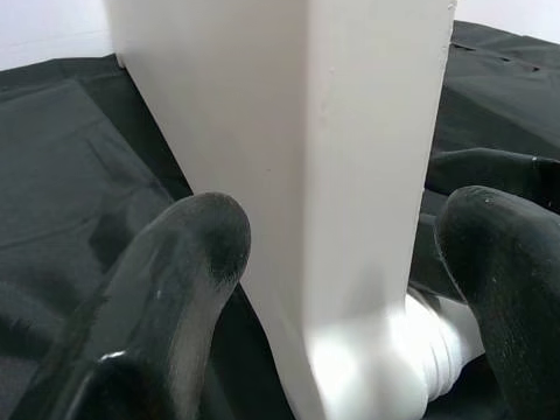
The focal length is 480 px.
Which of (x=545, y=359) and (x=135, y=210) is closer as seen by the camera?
(x=545, y=359)

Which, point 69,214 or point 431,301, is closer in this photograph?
point 431,301

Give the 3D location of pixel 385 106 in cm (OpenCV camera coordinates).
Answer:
(2.5, -2.5, 11.1)

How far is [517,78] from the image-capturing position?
0.473 meters

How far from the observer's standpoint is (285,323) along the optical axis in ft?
0.565

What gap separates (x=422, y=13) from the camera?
100mm

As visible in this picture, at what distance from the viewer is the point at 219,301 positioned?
0.091 metres

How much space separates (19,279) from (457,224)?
0.731 ft

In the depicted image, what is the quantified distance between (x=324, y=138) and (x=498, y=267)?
0.050m

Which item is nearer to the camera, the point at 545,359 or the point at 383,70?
the point at 545,359

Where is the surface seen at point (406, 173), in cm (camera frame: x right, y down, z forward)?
(3.4, -1.0, 12.3)

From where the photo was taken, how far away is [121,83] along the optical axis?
0.455 m

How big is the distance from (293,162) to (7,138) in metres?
0.331

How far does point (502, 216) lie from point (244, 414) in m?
0.132

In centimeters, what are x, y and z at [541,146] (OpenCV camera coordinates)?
(20.1, -4.9, 34.9)

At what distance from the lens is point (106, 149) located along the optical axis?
1.145ft

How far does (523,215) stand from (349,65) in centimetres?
4.9

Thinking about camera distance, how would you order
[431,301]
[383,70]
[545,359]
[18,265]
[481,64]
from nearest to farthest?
[545,359]
[383,70]
[431,301]
[18,265]
[481,64]

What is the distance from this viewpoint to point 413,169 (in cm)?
12.3

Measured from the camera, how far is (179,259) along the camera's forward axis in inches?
2.86

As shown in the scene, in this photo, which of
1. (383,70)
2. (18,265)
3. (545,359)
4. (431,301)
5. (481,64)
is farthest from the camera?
(481,64)

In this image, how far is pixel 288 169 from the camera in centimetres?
12.6

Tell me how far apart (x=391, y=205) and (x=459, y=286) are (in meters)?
0.037
